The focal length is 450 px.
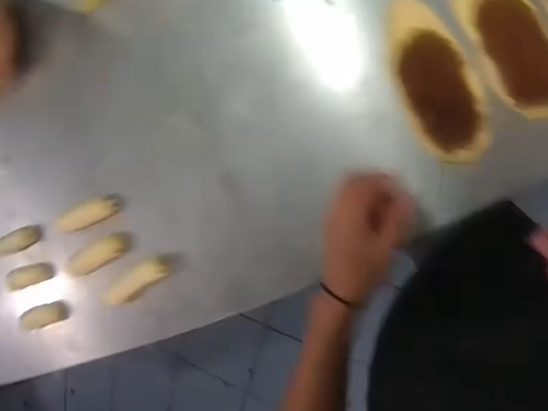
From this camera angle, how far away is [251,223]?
541 mm

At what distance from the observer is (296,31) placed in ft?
1.681

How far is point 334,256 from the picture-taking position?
41.1 cm

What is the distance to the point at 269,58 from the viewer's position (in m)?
0.525

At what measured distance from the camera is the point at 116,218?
610mm

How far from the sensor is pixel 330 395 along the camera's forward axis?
44.0cm

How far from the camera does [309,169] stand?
520 mm

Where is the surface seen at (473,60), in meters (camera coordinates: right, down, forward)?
(0.212, -0.155, 0.429)

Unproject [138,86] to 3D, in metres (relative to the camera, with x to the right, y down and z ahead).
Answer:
(-0.193, -0.156, 0.589)

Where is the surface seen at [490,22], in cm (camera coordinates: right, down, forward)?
(23.5, -20.2, 42.4)

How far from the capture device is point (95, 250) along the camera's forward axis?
624 millimetres

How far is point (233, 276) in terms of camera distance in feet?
1.830
